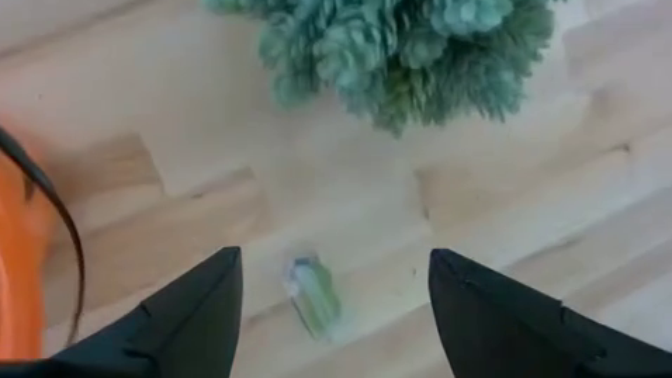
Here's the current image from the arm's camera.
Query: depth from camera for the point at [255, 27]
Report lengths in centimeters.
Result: 24.4
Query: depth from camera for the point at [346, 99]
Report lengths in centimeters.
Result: 15.7
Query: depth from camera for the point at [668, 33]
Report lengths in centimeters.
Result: 32.6
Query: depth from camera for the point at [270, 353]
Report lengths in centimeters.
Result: 28.6
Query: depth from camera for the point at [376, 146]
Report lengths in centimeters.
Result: 27.9
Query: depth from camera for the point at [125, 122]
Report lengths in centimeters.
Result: 23.4
